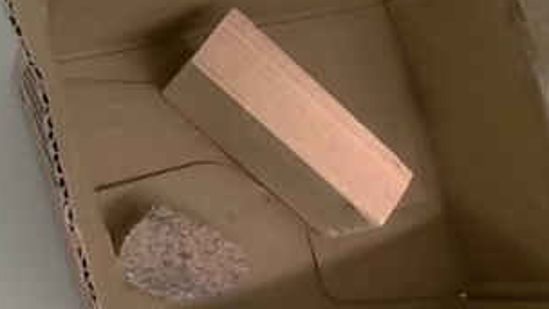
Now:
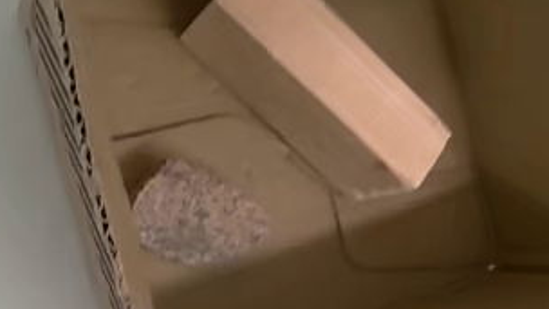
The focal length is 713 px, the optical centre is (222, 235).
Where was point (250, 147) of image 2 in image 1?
[230, 190]
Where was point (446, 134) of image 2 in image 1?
[409, 175]
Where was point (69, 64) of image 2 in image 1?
[53, 137]
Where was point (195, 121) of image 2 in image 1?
[178, 168]
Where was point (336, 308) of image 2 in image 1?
out of view
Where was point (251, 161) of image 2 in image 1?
[232, 203]
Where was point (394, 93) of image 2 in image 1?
[358, 139]
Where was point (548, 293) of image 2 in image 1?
out of view
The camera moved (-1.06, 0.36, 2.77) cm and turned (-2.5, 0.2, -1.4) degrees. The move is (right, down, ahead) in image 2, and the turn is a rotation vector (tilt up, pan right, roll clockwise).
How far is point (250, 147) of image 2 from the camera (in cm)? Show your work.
Match in image 1: (230, 190)
Lens distortion: small
Without the rotation = (230, 190) rotated by (2.5, -0.2, 1.4) degrees = (229, 159)
Parallax in x = 229 − 250 = -21 px
Pixels from centre = 229 − 222 = 7 px
Depth = (focal length × move right − pixels from centre × move ahead) / parallax = (713 × (-1.06) − 7 × 2.77) / (-21) = (-755.78 − 19.39) / (-21) = -775.17 / (-21) = 36.9 cm
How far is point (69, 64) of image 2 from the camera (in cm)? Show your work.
Match in image 1: (53, 137)
Lens distortion: small
Without the rotation = (53, 137) rotated by (2.5, -0.2, 1.4) degrees = (52, 101)
Parallax in y = 101 − 64 = 37 px
Pixels from centre = 101 − 235 = -134 px
Depth = (focal length × move down − pixels from centre × move ahead) / parallax = (713 × 0.36 − (-134) × 2.77) / 37 = (256.68 − (-371.18)) / 37 = 627.86 / 37 = 17.0 cm
